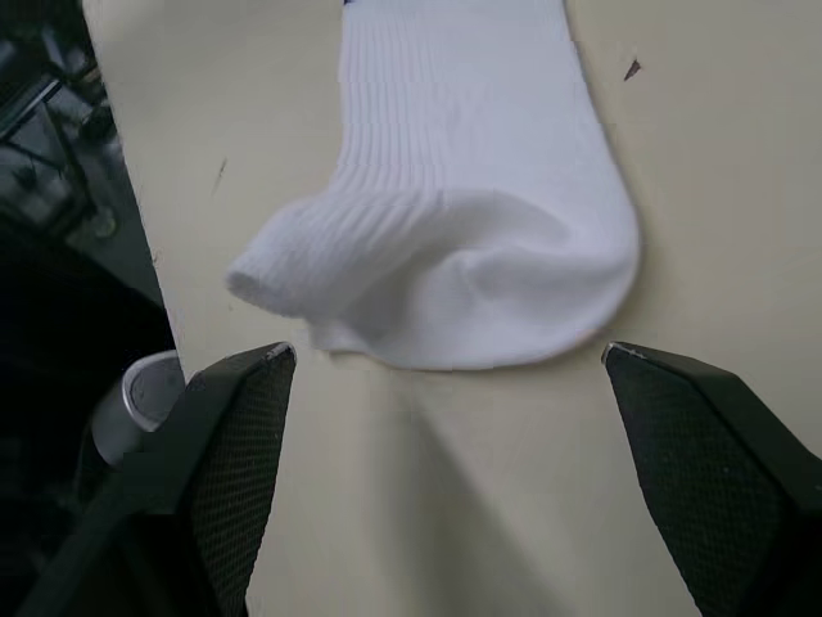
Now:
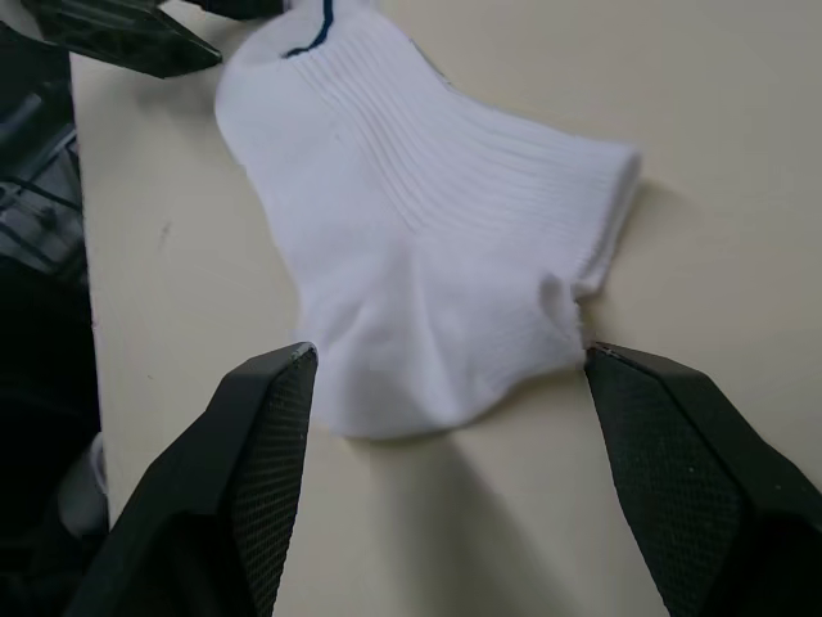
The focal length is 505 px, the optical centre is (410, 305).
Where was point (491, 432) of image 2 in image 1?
hidden
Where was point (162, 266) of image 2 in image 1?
[218, 205]
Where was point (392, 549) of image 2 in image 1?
[523, 471]
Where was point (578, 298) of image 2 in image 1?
moved
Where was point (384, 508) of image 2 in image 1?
[511, 432]
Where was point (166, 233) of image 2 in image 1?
[218, 171]
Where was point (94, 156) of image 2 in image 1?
[121, 94]
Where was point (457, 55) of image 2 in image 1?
out of view
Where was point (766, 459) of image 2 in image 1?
on the gripper
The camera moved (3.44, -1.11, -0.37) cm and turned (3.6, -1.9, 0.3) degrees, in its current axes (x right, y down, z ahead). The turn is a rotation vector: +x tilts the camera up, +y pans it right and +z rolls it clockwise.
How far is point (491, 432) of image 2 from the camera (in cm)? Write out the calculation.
In image 1: hidden, so can't triangulate
Depth ≈ 11.6 cm
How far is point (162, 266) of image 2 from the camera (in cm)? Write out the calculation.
In image 1: (218, 205)
Lens distortion: small
With the camera's turn undone = (218, 205) rotated by (-3.6, 1.9, -0.3) degrees = (238, 240)
Parallax in x = 238 - 162 = 76 px
Pixels from centre = 238 - 410 = -172 px
Depth = (focal length × move right - pixels from centre × move ahead) / parallax = (505 × 3.44 - (-172) × (-0.37)) / 76 = (1737.2 - 63.64) / 76 = 1673.56 / 76 = 22.0 cm
